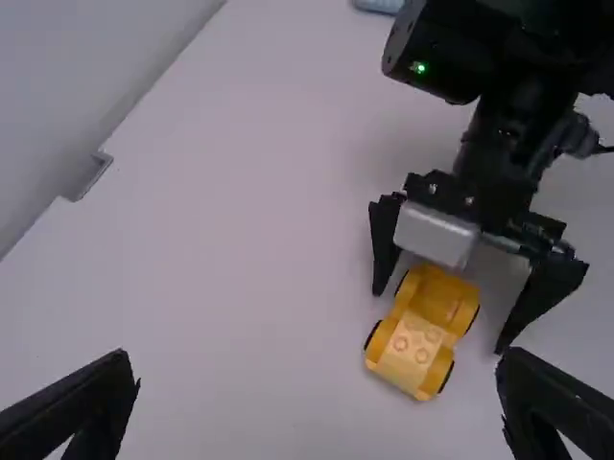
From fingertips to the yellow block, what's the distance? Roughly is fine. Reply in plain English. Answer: 179 mm, roughly.
